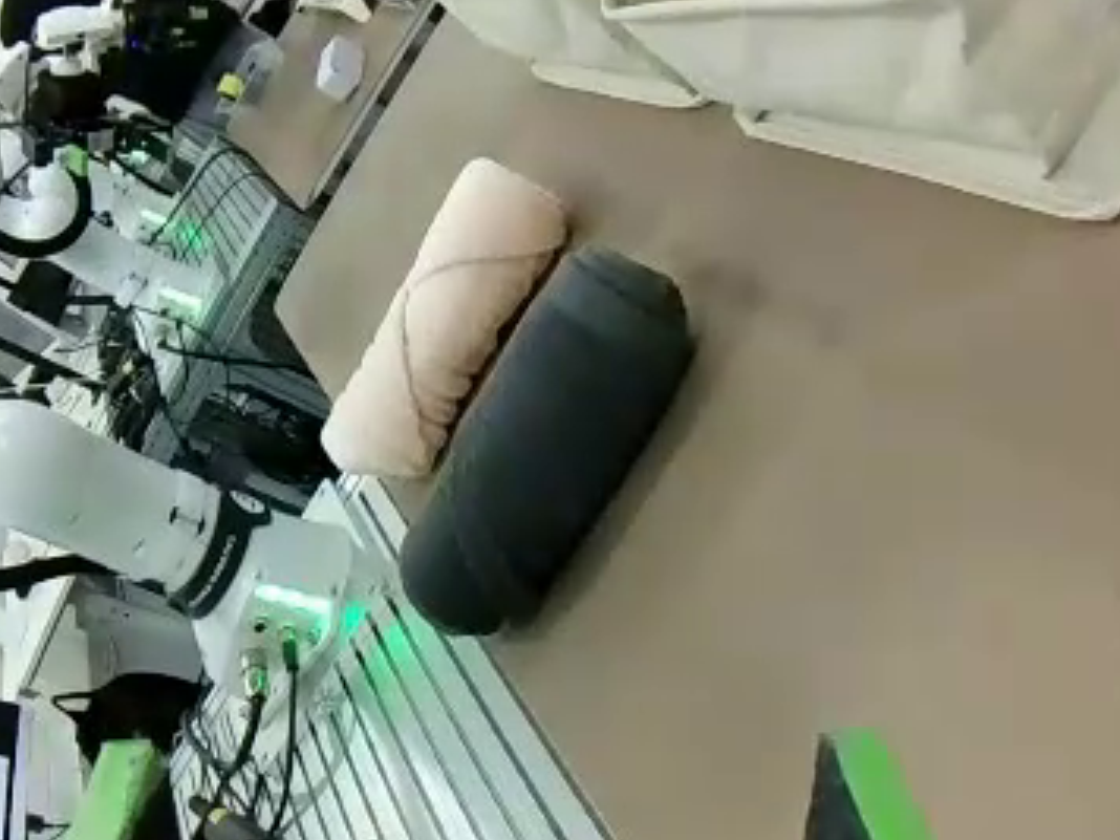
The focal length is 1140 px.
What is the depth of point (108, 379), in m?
2.393
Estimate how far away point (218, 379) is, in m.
2.068
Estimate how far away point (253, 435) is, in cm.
253.7
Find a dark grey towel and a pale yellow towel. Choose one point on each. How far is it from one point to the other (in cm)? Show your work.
Dark grey towel: pixel (577, 394), depth ~ 54.2 cm
Pale yellow towel: pixel (492, 243), depth ~ 69.6 cm
Gap in the image plane ~ 11.3 cm
Depth gap = 69.6 - 54.2 = 15.4 cm
Distance = sqrt(gap in the image plane**2 + depth gap**2) = sqrt(11.3**2 + 15.4**2) = 19.1 cm
